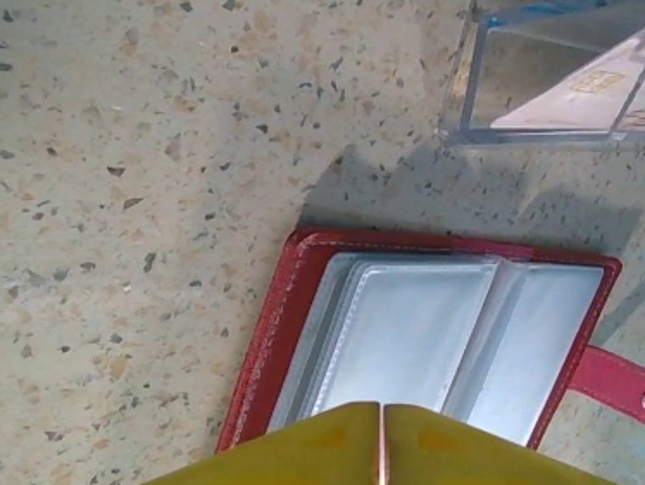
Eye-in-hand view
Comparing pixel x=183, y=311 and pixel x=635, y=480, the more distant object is pixel x=635, y=480.
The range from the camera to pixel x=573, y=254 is 23.4 centimetres.
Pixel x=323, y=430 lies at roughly 8.2 centimetres from the camera.
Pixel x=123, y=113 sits 12.2 centimetres from the camera.
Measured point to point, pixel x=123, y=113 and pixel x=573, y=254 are 17.0 centimetres apart.
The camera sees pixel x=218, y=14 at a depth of 12.3 centimetres.
